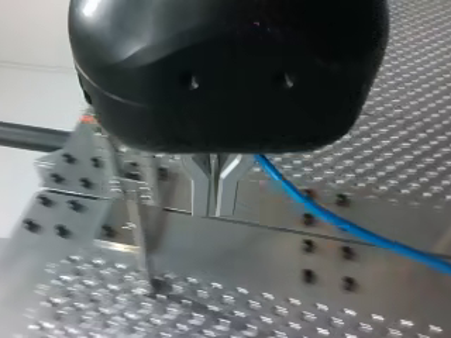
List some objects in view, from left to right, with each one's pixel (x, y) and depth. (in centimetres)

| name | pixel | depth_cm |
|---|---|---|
| black bolt | [33, 227] | 38.6 |
| black bolt | [62, 231] | 38.0 |
| black bolt | [73, 204] | 40.2 |
| black bolt | [109, 231] | 37.8 |
| black bolt | [307, 275] | 34.1 |
| black bolt | [307, 218] | 38.7 |
| black bolt | [309, 247] | 36.0 |
| black bolt | [341, 199] | 39.7 |
| black bolt | [347, 252] | 35.7 |
| black bolt | [348, 283] | 33.4 |

